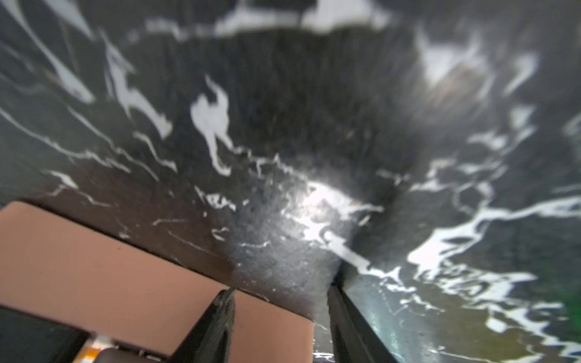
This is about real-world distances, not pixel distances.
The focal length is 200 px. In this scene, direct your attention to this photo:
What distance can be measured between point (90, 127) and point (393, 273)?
4.27 inches

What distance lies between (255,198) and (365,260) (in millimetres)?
46

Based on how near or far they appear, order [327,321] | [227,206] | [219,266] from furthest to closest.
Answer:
[327,321]
[219,266]
[227,206]

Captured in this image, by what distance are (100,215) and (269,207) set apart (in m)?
0.071

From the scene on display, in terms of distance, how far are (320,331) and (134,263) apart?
11.1 cm

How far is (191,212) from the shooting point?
0.072 m

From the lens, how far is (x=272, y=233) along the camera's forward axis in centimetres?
7.3

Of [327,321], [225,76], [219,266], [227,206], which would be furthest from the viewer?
[327,321]

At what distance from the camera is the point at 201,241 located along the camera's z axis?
3.26 inches

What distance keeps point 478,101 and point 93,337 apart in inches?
6.00

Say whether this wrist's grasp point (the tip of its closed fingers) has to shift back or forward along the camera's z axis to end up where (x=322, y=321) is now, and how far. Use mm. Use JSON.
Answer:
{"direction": "forward", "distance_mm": 22}

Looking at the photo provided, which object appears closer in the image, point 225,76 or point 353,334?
point 225,76

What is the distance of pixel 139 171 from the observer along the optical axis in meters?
0.063

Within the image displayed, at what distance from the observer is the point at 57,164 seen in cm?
6.6

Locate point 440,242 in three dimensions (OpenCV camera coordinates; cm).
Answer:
(5.0, 1.7, 6.4)

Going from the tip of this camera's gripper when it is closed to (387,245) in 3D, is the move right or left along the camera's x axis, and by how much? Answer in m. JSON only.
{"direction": "right", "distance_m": 0.035}

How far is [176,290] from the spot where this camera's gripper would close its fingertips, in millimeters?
52

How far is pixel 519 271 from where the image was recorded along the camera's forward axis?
68 mm

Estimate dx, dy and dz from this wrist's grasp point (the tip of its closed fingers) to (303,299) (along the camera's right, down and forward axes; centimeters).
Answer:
(1.1, 0.4, 0.7)

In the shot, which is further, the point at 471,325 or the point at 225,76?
the point at 471,325

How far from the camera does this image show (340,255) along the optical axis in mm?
76

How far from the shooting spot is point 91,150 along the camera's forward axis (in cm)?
6.1

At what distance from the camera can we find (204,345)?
0.062m

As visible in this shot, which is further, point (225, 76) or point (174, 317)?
point (174, 317)

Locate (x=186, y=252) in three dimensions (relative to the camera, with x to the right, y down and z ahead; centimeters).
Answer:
(-4.2, 2.8, 8.9)

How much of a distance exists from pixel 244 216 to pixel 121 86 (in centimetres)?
4.6

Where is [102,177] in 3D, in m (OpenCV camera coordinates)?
(-0.059, -0.002, 0.067)
